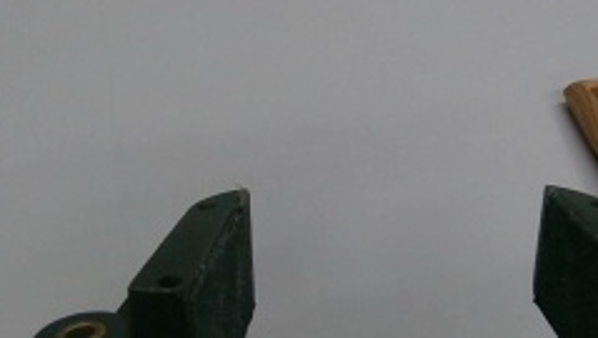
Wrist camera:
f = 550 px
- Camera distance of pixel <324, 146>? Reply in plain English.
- 19 centimeters or so.
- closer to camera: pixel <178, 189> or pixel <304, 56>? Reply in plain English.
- Going with pixel <178, 189>.
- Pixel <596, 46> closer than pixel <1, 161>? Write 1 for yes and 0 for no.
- 0
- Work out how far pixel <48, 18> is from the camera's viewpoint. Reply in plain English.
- Maybe 24 centimeters.
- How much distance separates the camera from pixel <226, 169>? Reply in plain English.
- About 18 centimeters from the camera.
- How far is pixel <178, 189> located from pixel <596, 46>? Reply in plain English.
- It's about 18 centimeters.
